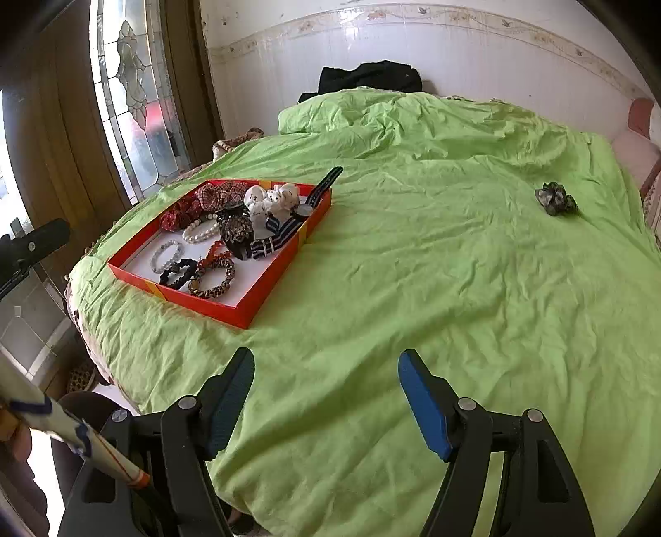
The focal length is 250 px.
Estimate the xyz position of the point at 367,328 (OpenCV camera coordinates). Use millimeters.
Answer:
(35, 37, 210)

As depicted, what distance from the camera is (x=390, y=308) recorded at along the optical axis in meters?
0.226

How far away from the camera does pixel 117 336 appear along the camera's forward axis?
218 millimetres

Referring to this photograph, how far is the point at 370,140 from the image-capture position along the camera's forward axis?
55.5 centimetres

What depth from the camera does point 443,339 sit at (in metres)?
0.192

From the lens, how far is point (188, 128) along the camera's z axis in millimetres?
886

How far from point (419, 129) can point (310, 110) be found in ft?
1.089

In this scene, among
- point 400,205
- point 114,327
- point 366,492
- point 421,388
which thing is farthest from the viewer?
point 400,205

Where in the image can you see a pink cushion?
(636, 149)

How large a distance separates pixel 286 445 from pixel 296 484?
0.030 meters

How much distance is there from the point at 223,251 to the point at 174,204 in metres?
0.186

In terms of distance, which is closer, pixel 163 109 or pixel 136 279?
pixel 136 279

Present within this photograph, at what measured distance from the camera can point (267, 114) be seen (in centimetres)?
98.8

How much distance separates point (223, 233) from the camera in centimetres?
28.1

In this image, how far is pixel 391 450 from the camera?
0.448ft

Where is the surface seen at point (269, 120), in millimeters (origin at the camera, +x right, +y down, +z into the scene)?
(-271, -791, 1011)

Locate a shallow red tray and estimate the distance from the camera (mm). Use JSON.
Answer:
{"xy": [265, 289], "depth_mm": 243}

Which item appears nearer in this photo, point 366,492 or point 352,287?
point 366,492

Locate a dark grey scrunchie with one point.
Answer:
(555, 198)

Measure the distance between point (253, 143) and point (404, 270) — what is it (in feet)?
2.017
